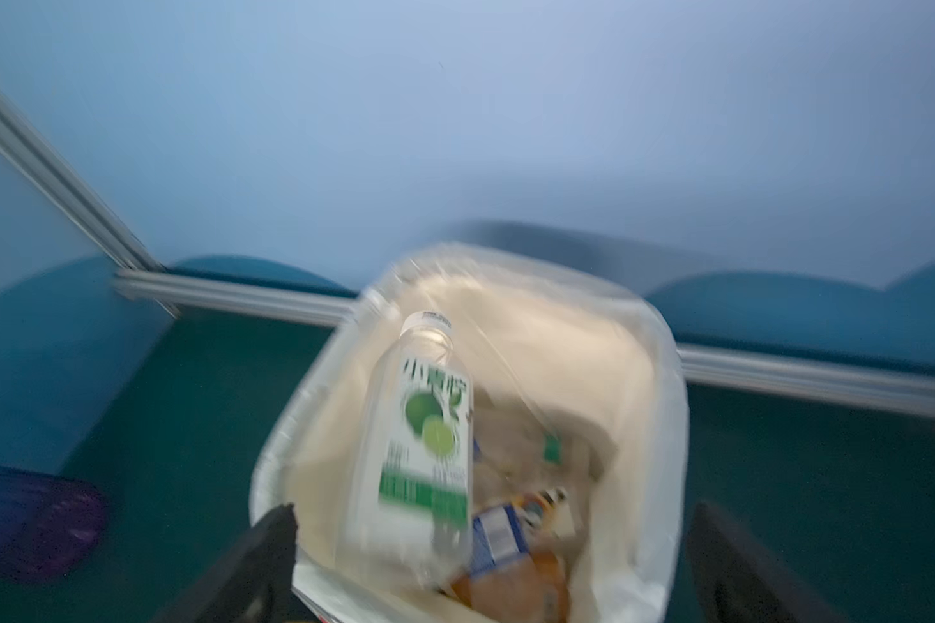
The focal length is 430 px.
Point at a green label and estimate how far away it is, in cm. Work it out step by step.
Position in the image: (419, 448)
Edge pixels: (387, 440), (468, 442)
Size in pixels = sqrt((468 - 387)**2 + (442 - 440)**2) = 81 px
Physical size ~ 6.3 cm
Distance from the camera = focal length * physical size / size in pixels = 430 * 6.3 / 81 = 33.4 cm
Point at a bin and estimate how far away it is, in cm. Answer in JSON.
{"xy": [665, 460], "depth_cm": 25.4}
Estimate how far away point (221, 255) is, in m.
0.661
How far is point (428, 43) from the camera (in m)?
0.356
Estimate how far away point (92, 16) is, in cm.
41.1
